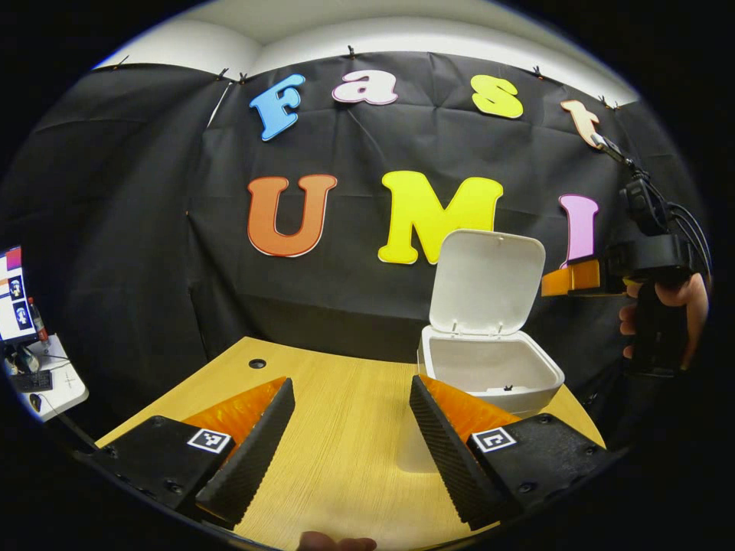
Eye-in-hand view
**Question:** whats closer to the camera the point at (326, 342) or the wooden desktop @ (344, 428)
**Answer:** the wooden desktop @ (344, 428)

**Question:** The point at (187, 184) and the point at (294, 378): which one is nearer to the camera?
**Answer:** the point at (294, 378)

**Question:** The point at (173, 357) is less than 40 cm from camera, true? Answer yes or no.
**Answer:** no

